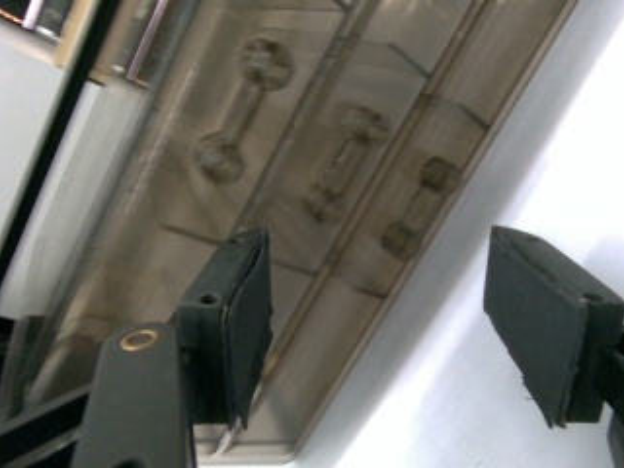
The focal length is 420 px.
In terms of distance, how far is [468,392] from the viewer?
0.128m

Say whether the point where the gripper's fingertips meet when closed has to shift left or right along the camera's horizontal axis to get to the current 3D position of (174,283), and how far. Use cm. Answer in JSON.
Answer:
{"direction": "left", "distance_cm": 4.9}

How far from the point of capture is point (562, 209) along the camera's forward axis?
0.397 feet

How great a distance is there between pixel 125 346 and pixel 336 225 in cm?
7.6

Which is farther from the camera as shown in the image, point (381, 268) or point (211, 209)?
point (381, 268)

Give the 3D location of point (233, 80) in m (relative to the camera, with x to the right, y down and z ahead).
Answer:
(-0.019, -0.037, 0.103)

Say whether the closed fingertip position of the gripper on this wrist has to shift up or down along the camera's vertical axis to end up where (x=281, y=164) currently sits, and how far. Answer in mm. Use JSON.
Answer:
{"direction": "up", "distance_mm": 26}

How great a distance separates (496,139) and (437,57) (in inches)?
1.64

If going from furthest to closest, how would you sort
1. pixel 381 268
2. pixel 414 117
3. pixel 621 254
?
pixel 381 268, pixel 414 117, pixel 621 254

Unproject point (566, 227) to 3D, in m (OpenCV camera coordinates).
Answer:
(0.074, -0.002, 0.119)

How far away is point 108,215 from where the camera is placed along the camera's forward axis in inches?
4.19

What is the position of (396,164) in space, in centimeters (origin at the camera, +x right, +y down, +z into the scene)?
(2.7, -2.2, 13.2)

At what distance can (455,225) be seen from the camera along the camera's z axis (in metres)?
0.149

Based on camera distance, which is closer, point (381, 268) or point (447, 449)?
point (447, 449)

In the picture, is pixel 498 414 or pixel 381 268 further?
pixel 381 268

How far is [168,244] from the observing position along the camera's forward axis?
0.116 m

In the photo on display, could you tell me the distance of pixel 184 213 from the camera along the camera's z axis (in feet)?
0.372

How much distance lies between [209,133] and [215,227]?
2.6cm

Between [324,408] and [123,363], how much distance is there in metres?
0.128

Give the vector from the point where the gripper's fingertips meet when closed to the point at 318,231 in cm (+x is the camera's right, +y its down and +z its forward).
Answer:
(-1.3, -0.8, 1.6)

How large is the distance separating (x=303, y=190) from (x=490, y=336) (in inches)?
2.86

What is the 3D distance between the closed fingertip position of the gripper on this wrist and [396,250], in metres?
0.040

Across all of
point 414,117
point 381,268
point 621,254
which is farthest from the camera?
point 381,268

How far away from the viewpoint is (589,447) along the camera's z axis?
9.1cm

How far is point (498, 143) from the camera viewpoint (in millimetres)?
145

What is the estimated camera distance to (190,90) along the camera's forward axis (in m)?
0.101

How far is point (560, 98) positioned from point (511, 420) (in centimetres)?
10.0
